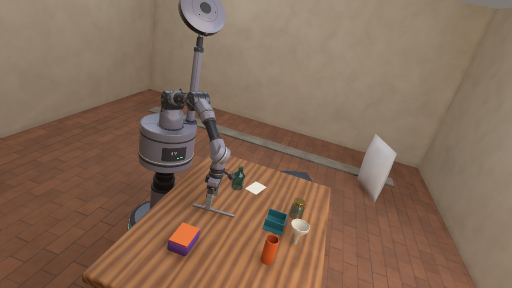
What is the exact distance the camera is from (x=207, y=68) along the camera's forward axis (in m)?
5.035

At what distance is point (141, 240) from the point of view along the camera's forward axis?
1281 millimetres

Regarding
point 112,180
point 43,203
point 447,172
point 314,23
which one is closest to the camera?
point 43,203

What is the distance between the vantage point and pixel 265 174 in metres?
1.991

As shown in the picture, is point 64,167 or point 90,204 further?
point 64,167

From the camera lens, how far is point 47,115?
3.575 metres

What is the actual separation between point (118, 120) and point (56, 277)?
2519 millimetres

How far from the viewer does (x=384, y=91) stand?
4.426 meters

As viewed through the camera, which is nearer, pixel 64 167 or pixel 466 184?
pixel 64 167

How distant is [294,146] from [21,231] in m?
3.273

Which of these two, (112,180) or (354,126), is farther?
(354,126)

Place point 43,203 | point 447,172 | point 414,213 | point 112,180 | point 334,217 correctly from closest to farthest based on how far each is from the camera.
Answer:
1. point 43,203
2. point 112,180
3. point 334,217
4. point 414,213
5. point 447,172

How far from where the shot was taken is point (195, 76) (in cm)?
182.0

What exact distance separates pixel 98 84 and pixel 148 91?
115.4 centimetres

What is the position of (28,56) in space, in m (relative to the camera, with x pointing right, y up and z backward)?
(-2.359, 0.907, -3.143)

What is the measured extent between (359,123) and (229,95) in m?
2.147

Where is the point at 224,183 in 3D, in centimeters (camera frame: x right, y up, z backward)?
(-18.7, -23.4, -179.7)

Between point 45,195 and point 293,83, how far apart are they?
138.00 inches

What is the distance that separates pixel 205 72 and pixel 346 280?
385.6 centimetres

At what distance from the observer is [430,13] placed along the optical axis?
155.05 inches

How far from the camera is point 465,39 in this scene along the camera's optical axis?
393.7cm

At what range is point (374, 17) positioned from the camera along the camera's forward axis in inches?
162.37

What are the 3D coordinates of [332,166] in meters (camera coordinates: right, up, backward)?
(1.026, -0.302, -4.066)
